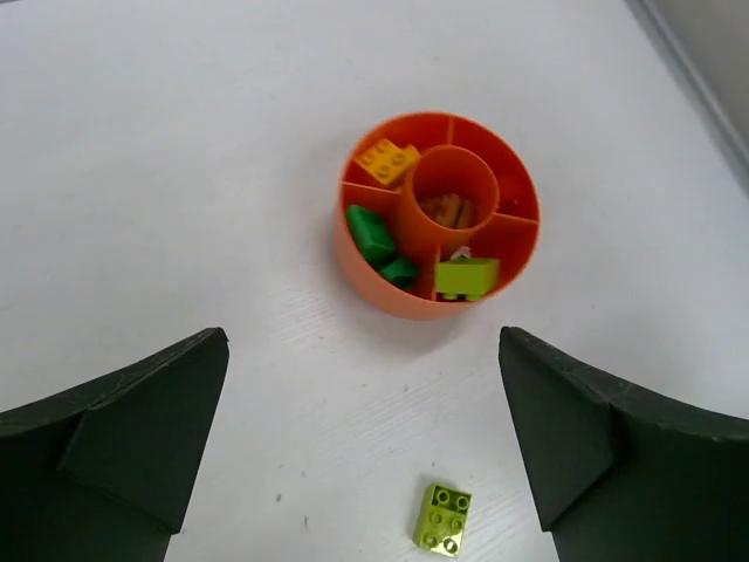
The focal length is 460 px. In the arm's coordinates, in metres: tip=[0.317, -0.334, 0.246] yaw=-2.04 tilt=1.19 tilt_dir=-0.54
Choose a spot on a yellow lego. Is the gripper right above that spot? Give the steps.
Yellow lego: at (386, 160)
Going straight down, the gripper lands at: (326, 390)
Gap right in the picture ≈ 0.037 m
Gap up in the picture ≈ 0.162 m
Picture right, in the arm's axes = (cos(yaw), sin(yaw)) = (cos(-2.04), sin(-2.04)) = (-0.452, -0.892)
Picture up, in the arm's axes = (-sin(yaw), cos(yaw)) = (0.892, -0.452)
Move = gap right × picture right + gap up × picture up = 0.037 × (-0.452, -0.892) + 0.162 × (0.892, -0.452) = (0.128, -0.106) m
Goal = tip + move = (0.317, -0.334) + (0.128, -0.106) = (0.445, -0.440) m
Length of the move = √(0.128² + (-0.106)²) = 0.166 m
Lined up (within 0.02 m)? 0.166 ≥ 0.02, so no
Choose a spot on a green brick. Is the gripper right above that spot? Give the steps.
Green brick: at (440, 526)
Going straight down, the gripper lands at: (326, 390)
Gap right in the picture ≈ 0.087 m
Gap up in the picture ≈ -0.101 m
Picture right, in the arm's axes = (cos(yaw), sin(yaw)) = (cos(-2.04), sin(-2.04)) = (-0.452, -0.892)
Picture up, in the arm's axes = (-sin(yaw), cos(yaw)) = (0.892, -0.452)
Move = gap right × picture right + gap up × picture up = 0.087 × (-0.452, -0.892) + (-0.101) × (0.892, -0.452) = (-0.129, -0.032) m
Goal = tip + move = (0.317, -0.334) + (-0.129, -0.032) = (0.188, -0.366) m
Length of the move = √((-0.129)² + (-0.032)²) = 0.133 m
Lined up (within 0.02 m)? 0.133 ≥ 0.02, so no
